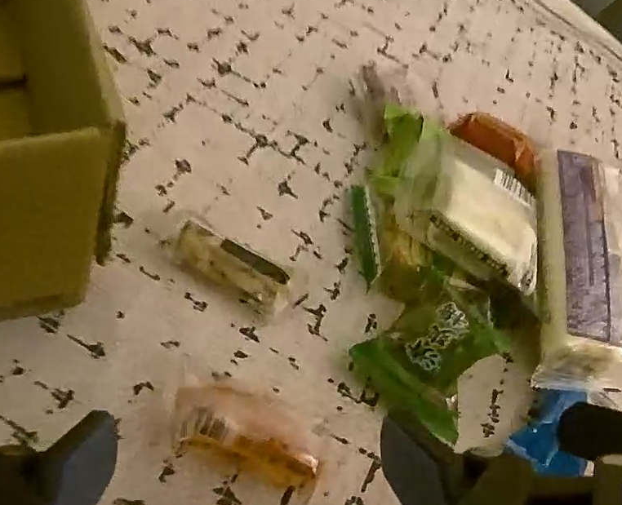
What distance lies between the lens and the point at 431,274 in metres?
0.254

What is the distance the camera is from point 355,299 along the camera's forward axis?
10.24 inches

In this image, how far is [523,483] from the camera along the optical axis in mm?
88

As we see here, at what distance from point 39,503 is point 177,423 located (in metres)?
0.121

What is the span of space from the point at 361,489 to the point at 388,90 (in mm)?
212

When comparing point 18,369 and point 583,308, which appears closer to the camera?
point 18,369

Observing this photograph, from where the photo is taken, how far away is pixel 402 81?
0.332m

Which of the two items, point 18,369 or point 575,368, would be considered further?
point 575,368

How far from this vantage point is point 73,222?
165 mm

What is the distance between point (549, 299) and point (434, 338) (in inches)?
2.84

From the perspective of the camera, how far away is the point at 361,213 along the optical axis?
281 millimetres

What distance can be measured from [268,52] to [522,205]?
0.549 ft

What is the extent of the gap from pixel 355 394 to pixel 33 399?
0.119 m

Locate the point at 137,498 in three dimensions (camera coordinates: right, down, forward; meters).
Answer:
(-0.056, 0.080, 0.181)

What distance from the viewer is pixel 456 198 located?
0.865 ft

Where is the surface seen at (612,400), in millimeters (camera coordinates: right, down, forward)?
(153, 72, 273)

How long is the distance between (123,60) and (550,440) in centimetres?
27.1

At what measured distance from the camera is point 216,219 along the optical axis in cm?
26.0

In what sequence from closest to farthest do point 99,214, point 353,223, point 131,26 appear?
point 99,214 → point 353,223 → point 131,26

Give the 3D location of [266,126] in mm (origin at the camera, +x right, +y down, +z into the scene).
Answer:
(-22, -64, 304)

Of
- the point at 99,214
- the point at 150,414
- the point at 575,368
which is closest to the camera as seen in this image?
the point at 99,214

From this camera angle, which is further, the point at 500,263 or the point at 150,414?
the point at 500,263

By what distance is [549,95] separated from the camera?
0.443 meters
